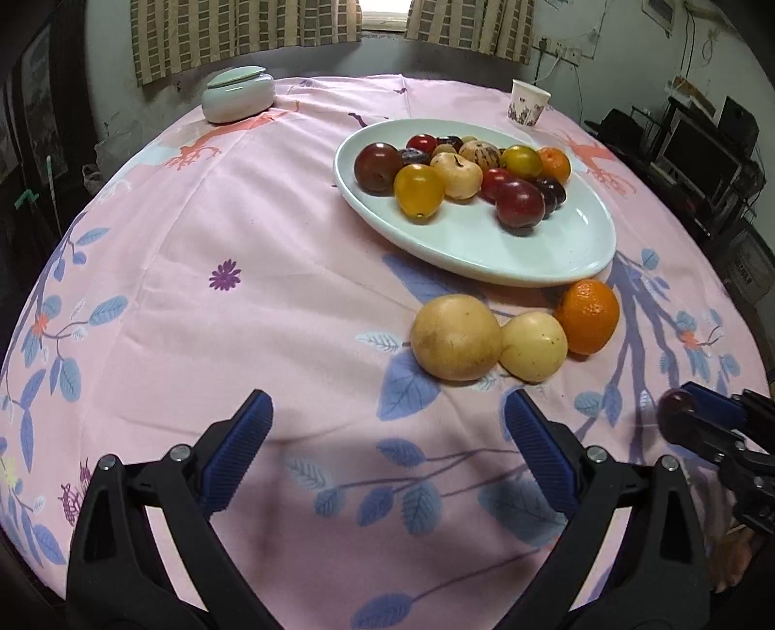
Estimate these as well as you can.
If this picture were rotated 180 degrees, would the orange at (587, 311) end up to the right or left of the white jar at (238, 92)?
left
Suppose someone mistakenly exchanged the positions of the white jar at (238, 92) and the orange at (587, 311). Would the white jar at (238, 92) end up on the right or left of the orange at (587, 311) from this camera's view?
right
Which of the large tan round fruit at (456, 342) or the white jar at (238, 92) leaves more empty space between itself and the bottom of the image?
the white jar
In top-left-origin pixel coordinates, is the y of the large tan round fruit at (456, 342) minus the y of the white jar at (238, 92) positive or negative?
positive
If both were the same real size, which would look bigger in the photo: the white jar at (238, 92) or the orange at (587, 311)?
the orange
